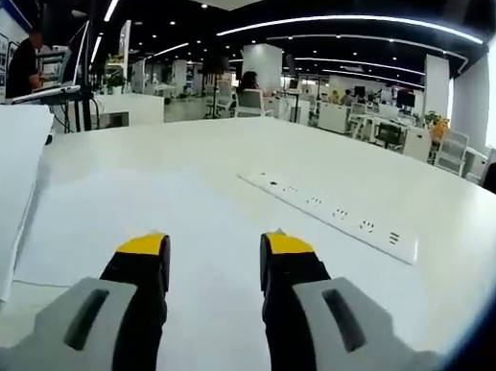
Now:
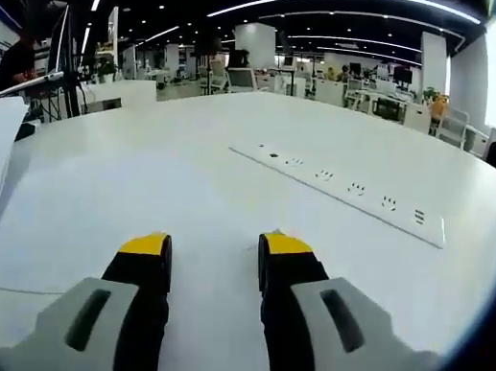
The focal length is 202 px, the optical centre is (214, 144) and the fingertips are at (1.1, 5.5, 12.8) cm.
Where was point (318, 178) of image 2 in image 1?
[308, 204]
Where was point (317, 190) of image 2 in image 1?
[306, 213]
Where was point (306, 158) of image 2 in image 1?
[301, 185]
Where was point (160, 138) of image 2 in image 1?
[175, 160]
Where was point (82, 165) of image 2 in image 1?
[98, 180]
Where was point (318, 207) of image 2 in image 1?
[305, 227]
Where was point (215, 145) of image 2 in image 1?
[223, 170]
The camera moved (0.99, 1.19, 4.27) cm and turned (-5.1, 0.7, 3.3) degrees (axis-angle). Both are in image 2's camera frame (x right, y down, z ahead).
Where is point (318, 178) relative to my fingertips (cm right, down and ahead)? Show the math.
Same point in image 1: (308, 204)
Lens distortion: too large to triangulate
Depth ≈ 19.9 cm
Right of the camera ≈ 11.4 cm
Down from the camera ≈ 3.8 cm
From the fingertips = (right, down, depth) - fingertips = (11.4, 3.8, 19.9) - (1.1, 5.5, 12.8) = (10.3, -1.7, 7.1) cm
Between the fingers? no
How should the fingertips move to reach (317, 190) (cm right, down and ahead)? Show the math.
Same point in image 1: (306, 213)
Lens distortion: too large to triangulate
Depth ≈ 18.2 cm
Right of the camera ≈ 10.4 cm
Down from the camera ≈ 4.6 cm
From the fingertips = (right, down, depth) - fingertips = (10.4, 4.6, 18.2) - (1.1, 5.5, 12.8) = (9.3, -0.9, 5.4) cm
Between the fingers? no
